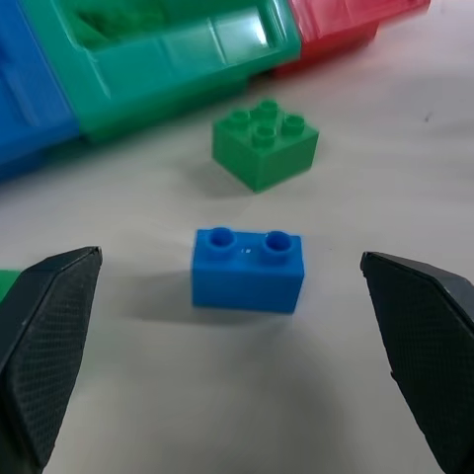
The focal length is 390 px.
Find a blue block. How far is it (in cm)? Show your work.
Position in the image: (243, 271)
Opposite edges: (191, 265), (304, 273)
Apparent span = √((304 − 191)² + (273 − 265)²) = 113 px
Physical span ≈ 3.1 cm
Depth = focal length × physical span / apparent span = 390 × 3.1 / 113 = 10.7 cm
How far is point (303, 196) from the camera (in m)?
0.16
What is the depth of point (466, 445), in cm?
6.3
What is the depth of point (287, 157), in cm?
15.9
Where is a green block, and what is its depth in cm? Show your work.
Position in the image: (263, 143)
Opposite edges: (220, 163), (305, 123)
Apparent span = √((305 − 220)² + (163 − 123)²) = 94 px
Physical span ≈ 4.0 cm
Depth = focal length × physical span / apparent span = 390 × 4.0 / 94 = 16.6 cm
